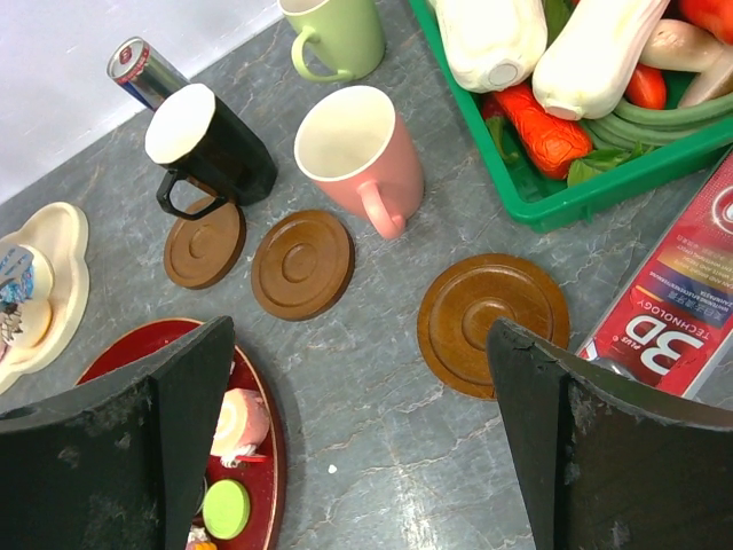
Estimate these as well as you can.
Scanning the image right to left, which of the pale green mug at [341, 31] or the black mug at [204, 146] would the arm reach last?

the black mug

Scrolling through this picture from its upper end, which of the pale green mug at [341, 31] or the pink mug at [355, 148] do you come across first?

the pale green mug

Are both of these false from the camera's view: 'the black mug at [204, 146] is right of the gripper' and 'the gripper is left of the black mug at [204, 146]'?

yes

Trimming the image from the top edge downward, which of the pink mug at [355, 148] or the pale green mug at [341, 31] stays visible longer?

the pink mug

